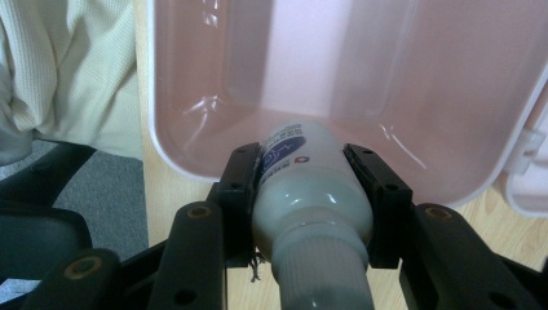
Prompt: Point to a pink tub, then give the depth in cm.
Response: [310, 83], 23.6 centimetres

Prompt: How much distance lies between the spot at pixel [175, 181] and the spot at pixel [261, 45], point to point?
Response: Just about 15.2 centimetres.

Prompt: Locate the white bottle with one point.
Response: [310, 199]

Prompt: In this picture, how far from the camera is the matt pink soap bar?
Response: I'd need a view that shows the matt pink soap bar, and this one doesn't.

